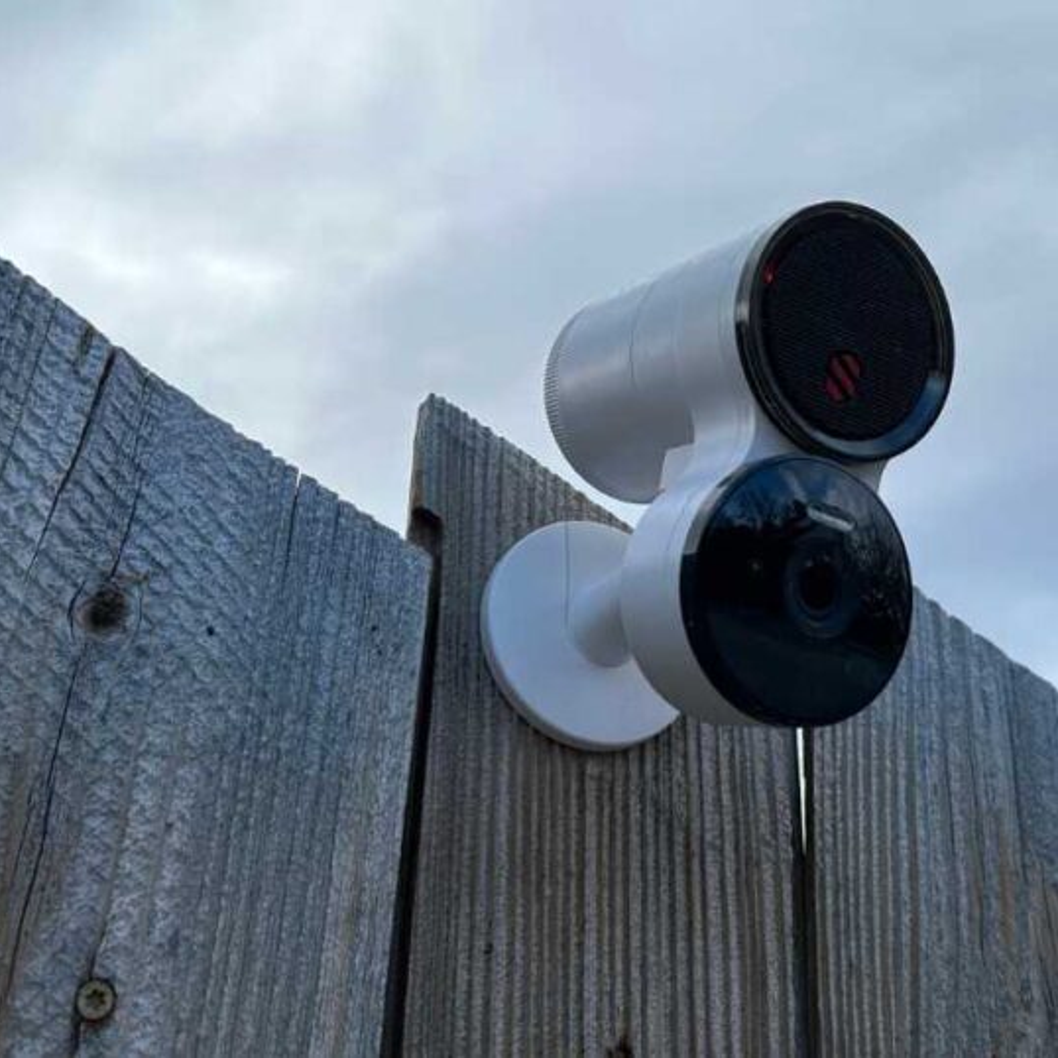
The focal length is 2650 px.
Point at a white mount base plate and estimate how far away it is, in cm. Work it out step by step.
Pixel: (553, 647)
Endpoints: (528, 535), (604, 750)
Size in pixels = sqrt((604 - 528)**2 + (750 - 535)**2) = 228 px
Physical size ~ 5.7 cm
Depth = focal length * physical size / size in pixels = 2650 * 5.7 / 228 = 66.2 cm
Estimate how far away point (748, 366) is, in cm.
63.5
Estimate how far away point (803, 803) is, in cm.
72.8
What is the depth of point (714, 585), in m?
0.607
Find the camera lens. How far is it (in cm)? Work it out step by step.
Pixel: (797, 592)
Endpoints: (785, 457), (807, 726)
Size in pixels = sqrt((807 - 785)**2 + (726 - 457)**2) = 270 px
Physical size ~ 6.3 cm
Depth = focal length * physical size / size in pixels = 2650 * 6.3 / 270 = 61.8 cm
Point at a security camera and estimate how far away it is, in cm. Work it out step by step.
Pixel: (728, 488)
Endpoints: (600, 746), (870, 211)
Size in pixels = sqrt((870 - 600)**2 + (746 - 211)**2) = 599 px
Physical size ~ 14.6 cm
Depth = focal length * physical size / size in pixels = 2650 * 14.6 / 599 = 64.6 cm
